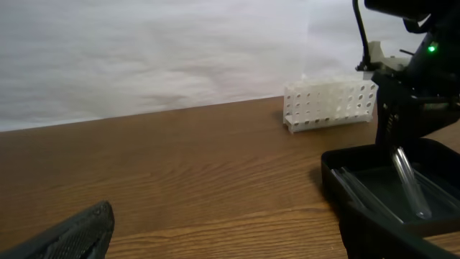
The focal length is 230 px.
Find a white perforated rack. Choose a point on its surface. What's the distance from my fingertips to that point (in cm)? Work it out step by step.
Where the fingertips would meet: pixel (226, 215), depth ≈ 9.7 cm
White perforated rack: pixel (331, 101), depth ≈ 46.7 cm
Ahead = object depth - fingertip depth = 46.7 - 9.7 = 37.0 cm
Right of the fingertips ≈ 21.3 cm
Down from the fingertips ≈ -9.2 cm
Total distance = √(ahead² + right² + down²) = √(37.0² + 21.3² + (-9.2)²) = 43.7 cm
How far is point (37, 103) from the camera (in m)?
0.57
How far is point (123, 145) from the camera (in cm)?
48.5
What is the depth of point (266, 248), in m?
0.26
